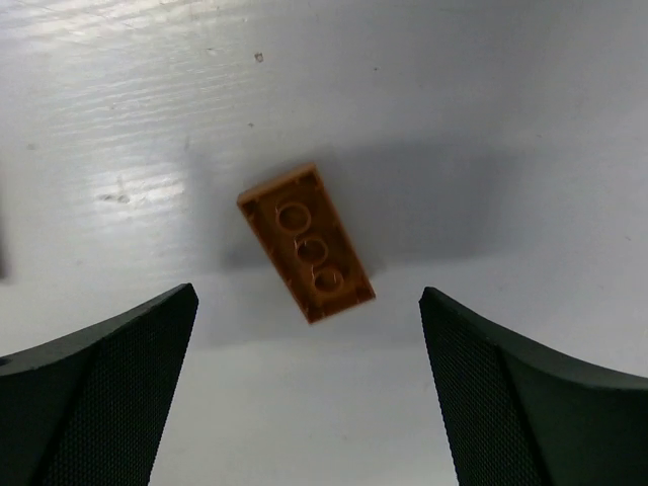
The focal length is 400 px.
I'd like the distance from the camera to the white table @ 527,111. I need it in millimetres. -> 148 millimeters.
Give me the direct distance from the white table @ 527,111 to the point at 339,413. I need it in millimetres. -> 174 millimeters.
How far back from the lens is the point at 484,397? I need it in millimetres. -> 93 millimeters.
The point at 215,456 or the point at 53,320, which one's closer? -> The point at 53,320.
